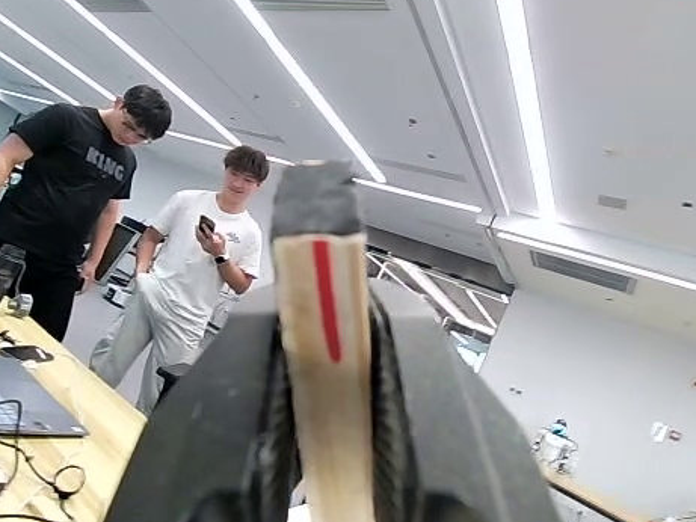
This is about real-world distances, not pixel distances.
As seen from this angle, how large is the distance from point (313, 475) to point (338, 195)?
0.159 feet

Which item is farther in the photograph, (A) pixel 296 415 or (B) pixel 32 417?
(B) pixel 32 417

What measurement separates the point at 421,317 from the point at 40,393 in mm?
1095

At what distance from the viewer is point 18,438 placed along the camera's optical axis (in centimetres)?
73.0

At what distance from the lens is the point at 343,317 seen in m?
0.066

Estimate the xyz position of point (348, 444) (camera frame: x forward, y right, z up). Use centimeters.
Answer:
(7.5, 0.0, -3.1)

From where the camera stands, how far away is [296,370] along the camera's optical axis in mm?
69

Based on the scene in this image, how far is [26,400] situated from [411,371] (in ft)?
3.396

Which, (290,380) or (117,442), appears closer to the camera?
(290,380)

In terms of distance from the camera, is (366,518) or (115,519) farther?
(366,518)

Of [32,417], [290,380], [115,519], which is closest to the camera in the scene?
[115,519]

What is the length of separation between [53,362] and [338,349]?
1.335 meters

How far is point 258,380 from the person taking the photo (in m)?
0.062

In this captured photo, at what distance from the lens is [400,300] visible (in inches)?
2.99

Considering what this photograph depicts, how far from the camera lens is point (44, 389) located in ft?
3.058

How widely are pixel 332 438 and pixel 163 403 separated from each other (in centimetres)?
2.8

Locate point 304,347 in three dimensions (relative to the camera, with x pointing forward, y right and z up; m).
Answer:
(0.067, -0.007, -0.013)

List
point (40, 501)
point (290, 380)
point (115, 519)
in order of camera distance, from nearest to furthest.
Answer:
point (115, 519) → point (290, 380) → point (40, 501)

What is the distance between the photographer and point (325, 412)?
7.2 cm

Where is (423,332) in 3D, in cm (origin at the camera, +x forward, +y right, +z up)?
(6.8, 1.1, -1.1)

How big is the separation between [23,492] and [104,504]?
0.114 metres

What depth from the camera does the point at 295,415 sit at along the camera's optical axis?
0.071 m

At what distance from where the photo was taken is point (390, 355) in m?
0.066
